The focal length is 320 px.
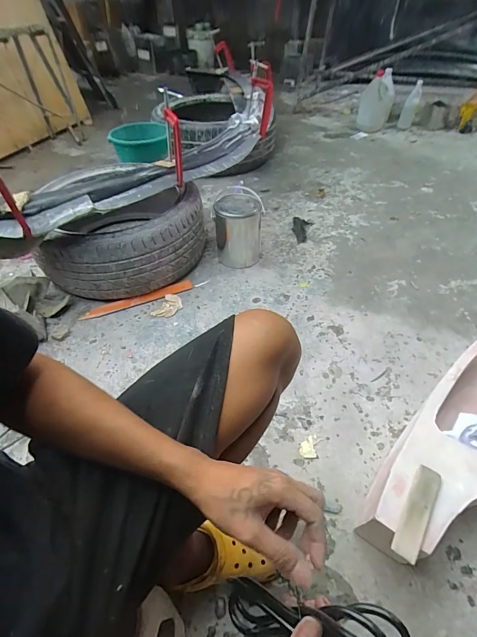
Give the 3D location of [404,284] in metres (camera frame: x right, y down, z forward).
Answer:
(0.574, -0.116, 1.119)

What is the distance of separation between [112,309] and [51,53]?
155.8 cm

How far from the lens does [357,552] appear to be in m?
0.613

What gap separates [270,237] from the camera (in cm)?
132.3

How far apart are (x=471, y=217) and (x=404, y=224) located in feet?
1.053

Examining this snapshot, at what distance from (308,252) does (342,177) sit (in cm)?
72.5

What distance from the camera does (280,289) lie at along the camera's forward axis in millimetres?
1104

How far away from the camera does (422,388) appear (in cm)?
84.5

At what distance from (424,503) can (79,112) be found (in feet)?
8.333

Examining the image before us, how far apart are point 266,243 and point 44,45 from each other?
1527 millimetres

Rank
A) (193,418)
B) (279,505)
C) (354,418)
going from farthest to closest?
(354,418) > (193,418) > (279,505)

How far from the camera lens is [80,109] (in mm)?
2022

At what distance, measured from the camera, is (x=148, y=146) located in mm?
1414

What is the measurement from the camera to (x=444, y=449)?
0.604 metres

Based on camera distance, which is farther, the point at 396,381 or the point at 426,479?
the point at 396,381

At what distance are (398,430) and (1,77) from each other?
2309 mm

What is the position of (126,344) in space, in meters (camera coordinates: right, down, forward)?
(-0.329, 0.075, 0.955)

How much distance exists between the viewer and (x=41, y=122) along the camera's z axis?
6.340 feet

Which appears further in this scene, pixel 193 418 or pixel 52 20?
pixel 52 20

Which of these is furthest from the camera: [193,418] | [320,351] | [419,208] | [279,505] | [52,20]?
[52,20]

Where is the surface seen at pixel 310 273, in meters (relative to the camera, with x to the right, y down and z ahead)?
(0.259, -0.163, 1.173)

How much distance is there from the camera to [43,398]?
12.76 inches

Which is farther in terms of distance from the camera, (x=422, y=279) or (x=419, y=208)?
(x=419, y=208)
